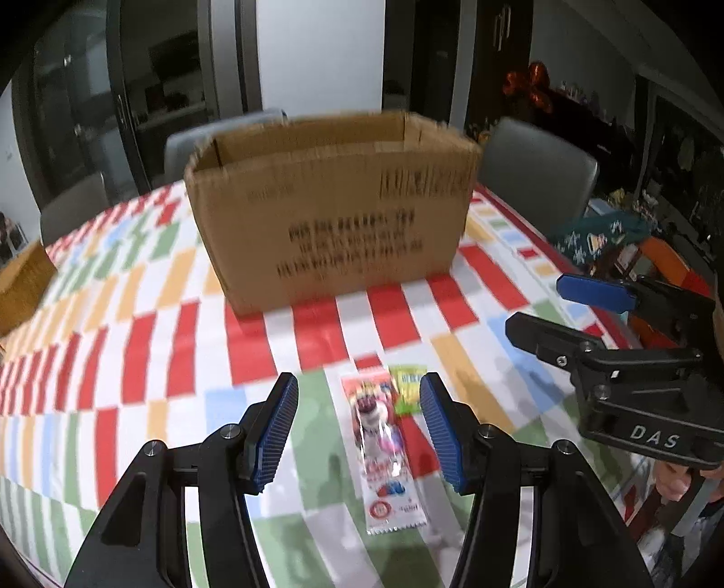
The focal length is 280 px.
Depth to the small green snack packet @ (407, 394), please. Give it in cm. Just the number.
21.0
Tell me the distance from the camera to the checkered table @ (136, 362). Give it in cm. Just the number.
22.2
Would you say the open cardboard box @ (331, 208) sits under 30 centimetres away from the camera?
Yes
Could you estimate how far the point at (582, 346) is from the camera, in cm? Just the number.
8.6
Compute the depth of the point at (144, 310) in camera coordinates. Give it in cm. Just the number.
26.8
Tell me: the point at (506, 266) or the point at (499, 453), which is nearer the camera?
point at (499, 453)
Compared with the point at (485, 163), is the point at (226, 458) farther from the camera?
No
